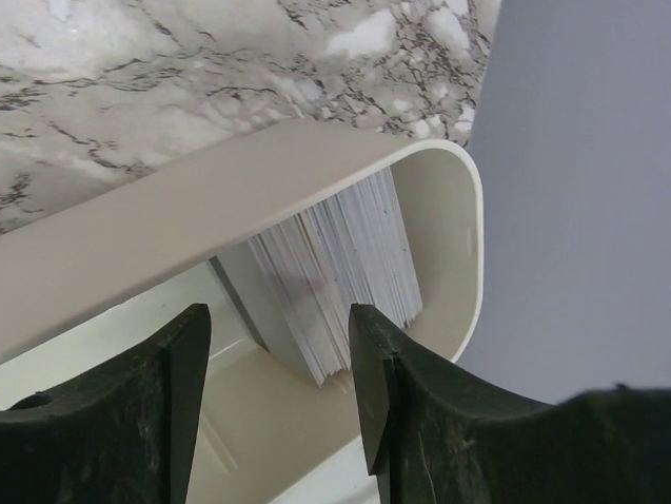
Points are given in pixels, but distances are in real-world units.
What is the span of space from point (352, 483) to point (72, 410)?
31.1 cm

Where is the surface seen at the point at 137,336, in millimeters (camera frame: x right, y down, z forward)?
(-84, 36, 188)

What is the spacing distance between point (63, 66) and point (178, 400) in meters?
0.11

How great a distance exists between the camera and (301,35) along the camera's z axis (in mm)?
189

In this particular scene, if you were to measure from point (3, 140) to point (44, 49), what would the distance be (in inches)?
1.25

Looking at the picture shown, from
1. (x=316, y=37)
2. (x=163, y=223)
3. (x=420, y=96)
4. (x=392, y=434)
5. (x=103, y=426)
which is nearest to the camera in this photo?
(x=103, y=426)

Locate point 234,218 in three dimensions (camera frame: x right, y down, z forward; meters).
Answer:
(-0.027, -0.009, 0.118)

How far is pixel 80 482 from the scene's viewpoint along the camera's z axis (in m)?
0.06

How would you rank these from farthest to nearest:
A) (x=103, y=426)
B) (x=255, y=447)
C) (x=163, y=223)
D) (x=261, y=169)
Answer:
(x=255, y=447) > (x=261, y=169) > (x=163, y=223) > (x=103, y=426)

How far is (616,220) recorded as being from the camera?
0.26 metres

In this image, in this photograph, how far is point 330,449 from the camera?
167 mm

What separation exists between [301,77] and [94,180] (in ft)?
0.31

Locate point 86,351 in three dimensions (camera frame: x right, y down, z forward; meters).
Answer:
(-0.101, 0.040, 0.177)

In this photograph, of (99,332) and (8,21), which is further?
(99,332)

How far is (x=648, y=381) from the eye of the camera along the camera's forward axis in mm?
250

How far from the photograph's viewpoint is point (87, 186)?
0.515 ft

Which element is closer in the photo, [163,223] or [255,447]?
[163,223]

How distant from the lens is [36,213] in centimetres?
15.0

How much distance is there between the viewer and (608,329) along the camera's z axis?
262mm

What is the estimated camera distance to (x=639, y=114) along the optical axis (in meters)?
0.24

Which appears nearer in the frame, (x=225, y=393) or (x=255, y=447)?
(x=255, y=447)

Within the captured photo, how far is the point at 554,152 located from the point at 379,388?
0.748 ft

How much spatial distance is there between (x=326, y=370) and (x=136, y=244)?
99 millimetres
